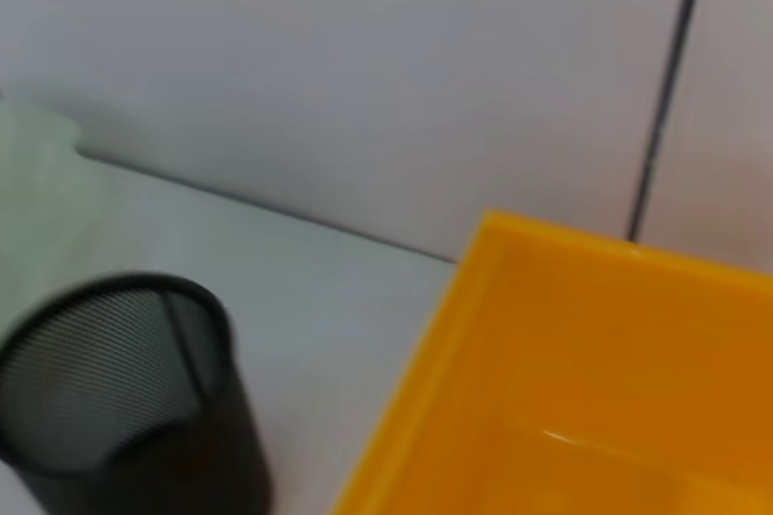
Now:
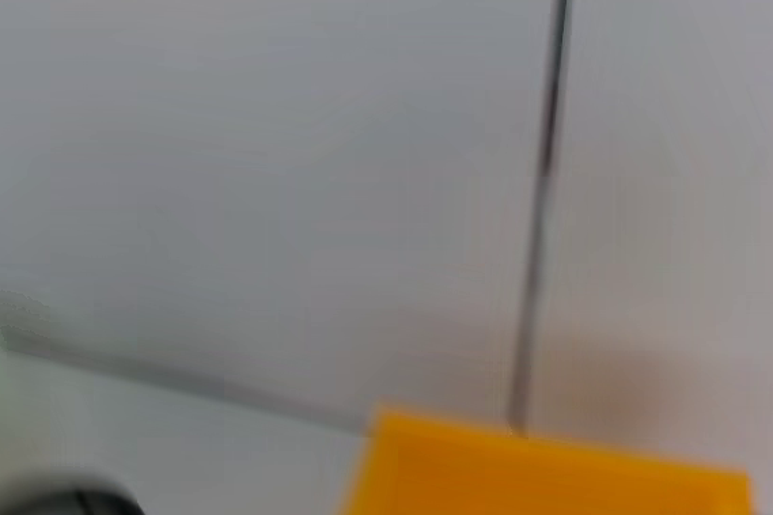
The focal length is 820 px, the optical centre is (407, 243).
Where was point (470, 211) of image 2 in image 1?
[599, 7]
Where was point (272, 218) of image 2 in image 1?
[368, 19]
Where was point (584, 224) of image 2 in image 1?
[739, 23]
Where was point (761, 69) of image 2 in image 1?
out of view
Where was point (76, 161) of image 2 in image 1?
out of view
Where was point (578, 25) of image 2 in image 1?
out of view
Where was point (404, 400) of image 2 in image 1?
hidden
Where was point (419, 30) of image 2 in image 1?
out of view
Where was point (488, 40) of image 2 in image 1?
out of view
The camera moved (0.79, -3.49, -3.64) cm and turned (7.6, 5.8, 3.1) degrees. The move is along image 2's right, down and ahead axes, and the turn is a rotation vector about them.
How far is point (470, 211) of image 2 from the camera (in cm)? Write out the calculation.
Match in image 1: (599, 7)
Lens distortion: small
Without the rotation = (599, 7) rotated by (-7.6, -5.8, -3.1) degrees = (499, 117)
Parallax in y = 117 − 211 = -94 px
Pixels from centre = 117 − 243 = -126 px
Depth = (focal length × move down − pixels from centre × move ahead) ÷ parallax = (820 × (-3.49) − (-126) × (-3.64)) ÷ (-94) = (-2861.8 − 458.64) ÷ (-94) = -3320.44 ÷ (-94) = 35.3 cm
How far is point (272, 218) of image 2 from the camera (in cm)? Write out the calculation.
Match in image 1: (368, 19)
Lens distortion: small
Without the rotation = (368, 19) rotated by (-7.6, -5.8, -3.1) degrees = (277, 135)
Parallax in y = 135 − 218 = -83 px
Pixels from centre = 135 − 243 = -108 px
Depth = (focal length × move down − pixels from centre × move ahead) ÷ parallax = (820 × (-3.49) − (-108) × (-3.64)) ÷ (-83) = (-2861.8 − 393.12) ÷ (-83) = -3254.92 ÷ (-83) = 39.2 cm
